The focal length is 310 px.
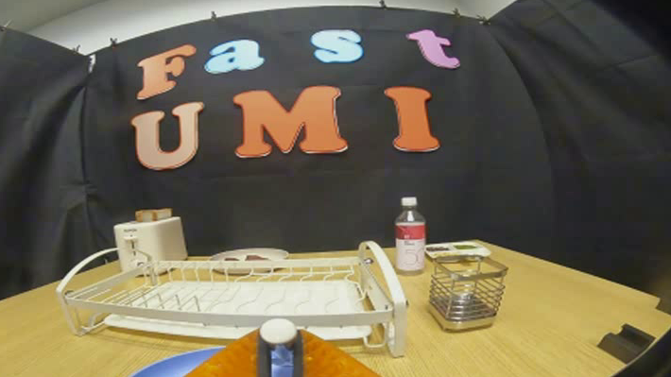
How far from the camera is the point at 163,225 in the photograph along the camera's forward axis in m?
0.680

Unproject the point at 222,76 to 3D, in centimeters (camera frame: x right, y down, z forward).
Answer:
(-35.5, -44.8, 93.4)

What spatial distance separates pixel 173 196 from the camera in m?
0.914

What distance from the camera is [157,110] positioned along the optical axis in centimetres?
92.7

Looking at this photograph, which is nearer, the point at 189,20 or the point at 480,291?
the point at 480,291

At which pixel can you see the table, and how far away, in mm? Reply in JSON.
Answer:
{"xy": [509, 375], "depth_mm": 197}

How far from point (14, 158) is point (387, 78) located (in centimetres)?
130.2

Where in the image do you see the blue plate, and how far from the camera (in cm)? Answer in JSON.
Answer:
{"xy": [155, 375], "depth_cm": 18.0}

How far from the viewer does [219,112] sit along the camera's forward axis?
92.8 centimetres

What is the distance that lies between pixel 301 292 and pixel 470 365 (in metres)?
0.325

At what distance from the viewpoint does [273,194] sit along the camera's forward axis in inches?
36.20

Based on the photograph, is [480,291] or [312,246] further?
[312,246]

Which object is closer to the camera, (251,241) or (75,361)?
(75,361)

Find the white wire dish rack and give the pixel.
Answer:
[226, 295]

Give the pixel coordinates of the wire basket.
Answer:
(467, 290)

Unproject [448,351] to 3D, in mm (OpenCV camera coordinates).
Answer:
(130, 186, 269)

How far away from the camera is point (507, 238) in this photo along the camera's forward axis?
3.044 ft

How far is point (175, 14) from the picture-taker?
3.372ft

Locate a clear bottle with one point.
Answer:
(410,235)

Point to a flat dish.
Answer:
(249, 256)

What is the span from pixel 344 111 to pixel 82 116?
1038 millimetres

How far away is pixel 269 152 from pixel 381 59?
51.9 centimetres

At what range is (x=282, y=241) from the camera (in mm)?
914
